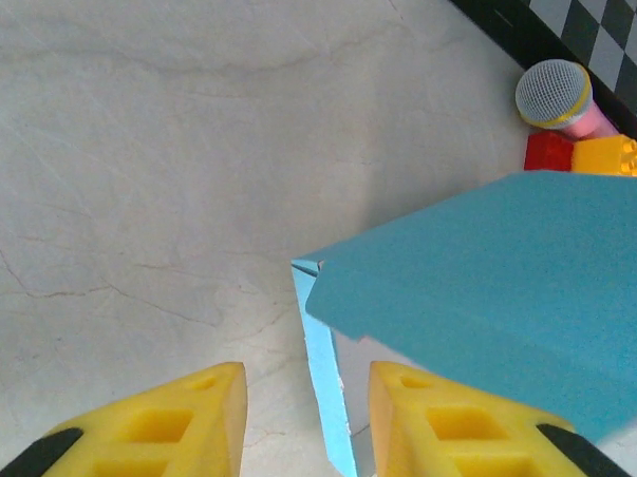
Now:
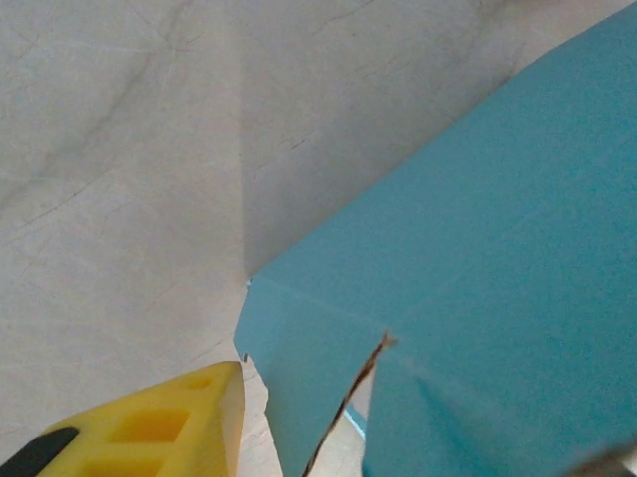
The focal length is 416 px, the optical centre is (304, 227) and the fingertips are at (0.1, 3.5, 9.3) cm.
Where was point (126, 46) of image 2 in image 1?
[308, 40]
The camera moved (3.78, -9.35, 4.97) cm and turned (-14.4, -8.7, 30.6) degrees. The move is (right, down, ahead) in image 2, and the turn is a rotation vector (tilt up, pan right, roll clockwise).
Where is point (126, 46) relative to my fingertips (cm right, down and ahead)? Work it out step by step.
In image 1: (308, 40)
Lens distortion: small
With the camera's turn undone = (308, 40) rotated by (14.4, 8.7, -30.6) degrees = (233, -86)
Disparity in y = -86 − 46 = -132 px
Pixels from centre = -86 − 227 = -313 px
Depth = (focal length × move down − pixels from centre × move ahead) / disparity = (416 × (-9.35) − (-313) × 4.97) / (-132) = (-3889.6 − (-1555.61)) / (-132) = -2333.99 / (-132) = 17.7 cm
Right of the camera ≈ -7.7 cm
Down from the camera ≈ -7.8 cm
Offset = (right, down, depth) − fingertips = (-7.7, -7.8, 17.7) − (0.1, 3.5, 9.3) = (-7.8, -11.3, 8.4) cm
Between the fingers? no
